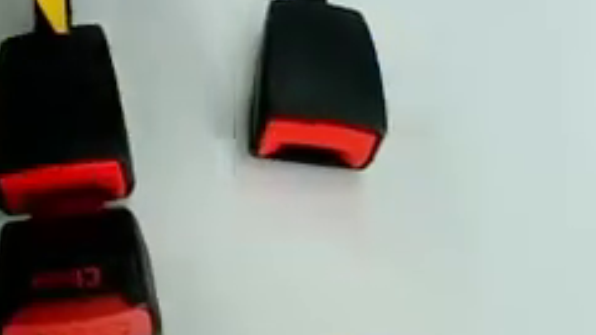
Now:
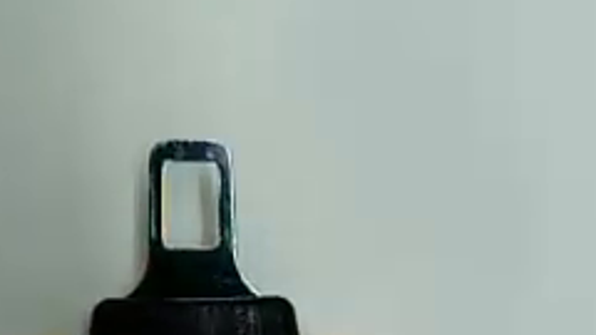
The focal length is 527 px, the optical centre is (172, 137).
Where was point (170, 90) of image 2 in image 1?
out of view
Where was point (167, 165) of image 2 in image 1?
out of view
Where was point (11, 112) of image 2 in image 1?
out of view
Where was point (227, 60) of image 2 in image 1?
out of view
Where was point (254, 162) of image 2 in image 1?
out of view
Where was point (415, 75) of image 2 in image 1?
out of view
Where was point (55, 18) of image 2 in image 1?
out of view
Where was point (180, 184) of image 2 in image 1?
out of view
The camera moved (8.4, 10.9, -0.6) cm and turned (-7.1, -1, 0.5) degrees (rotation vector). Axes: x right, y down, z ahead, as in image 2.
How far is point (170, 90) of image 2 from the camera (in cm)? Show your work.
Same point in image 1: out of view, so can't triangulate
Depth ~ 16.8 cm
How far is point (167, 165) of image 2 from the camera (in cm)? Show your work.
Same point in image 1: out of view, so can't triangulate
Depth ~ 15.5 cm
